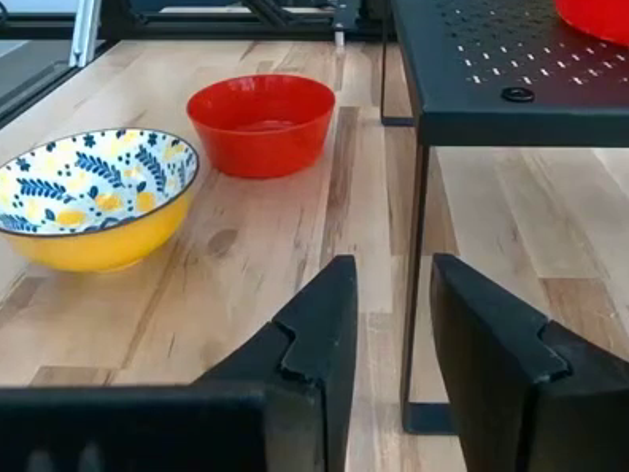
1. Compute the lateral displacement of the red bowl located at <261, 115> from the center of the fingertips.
89 mm to the left
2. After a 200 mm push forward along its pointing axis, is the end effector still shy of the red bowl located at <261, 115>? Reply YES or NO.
YES
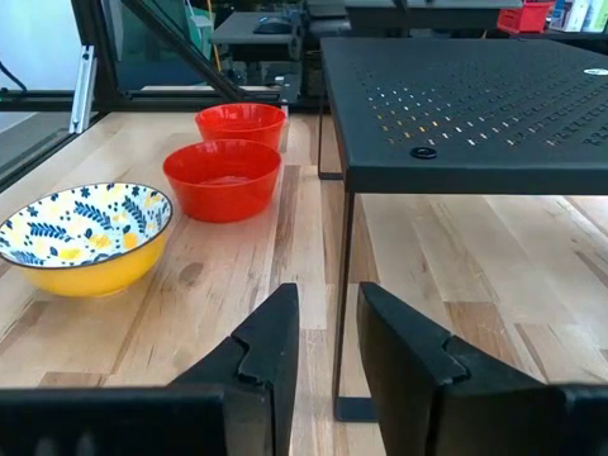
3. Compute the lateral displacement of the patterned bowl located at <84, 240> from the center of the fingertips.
185 mm to the left
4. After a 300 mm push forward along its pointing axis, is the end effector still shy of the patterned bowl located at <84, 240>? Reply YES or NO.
NO
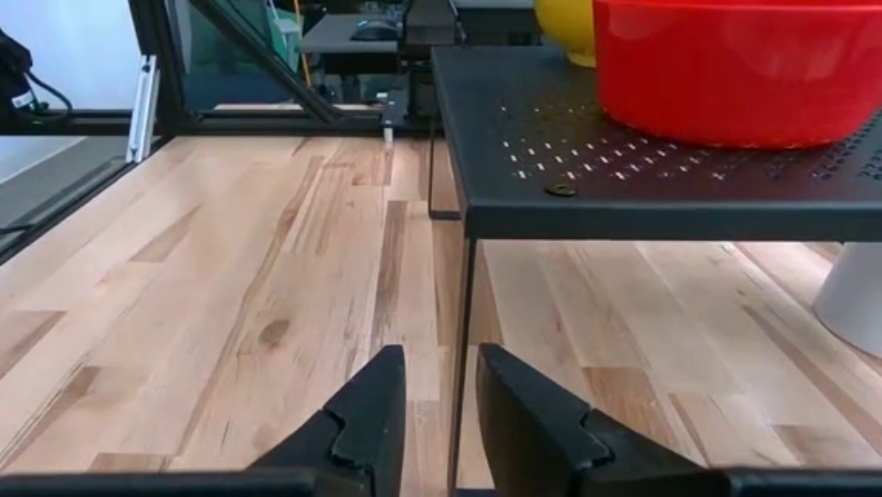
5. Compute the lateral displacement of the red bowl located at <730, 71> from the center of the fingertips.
107 mm to the right
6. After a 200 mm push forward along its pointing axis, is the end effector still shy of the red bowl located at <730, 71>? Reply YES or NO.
NO
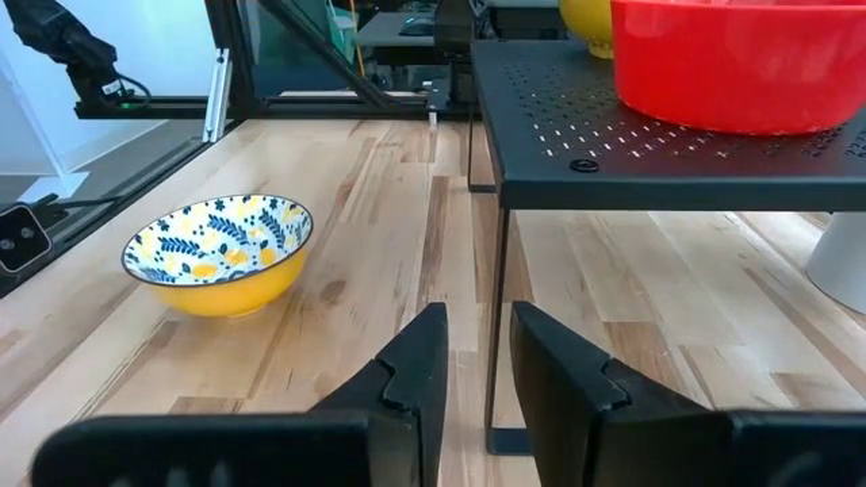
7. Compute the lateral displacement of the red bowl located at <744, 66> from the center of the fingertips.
111 mm to the right
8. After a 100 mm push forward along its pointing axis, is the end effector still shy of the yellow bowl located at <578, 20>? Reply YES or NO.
YES
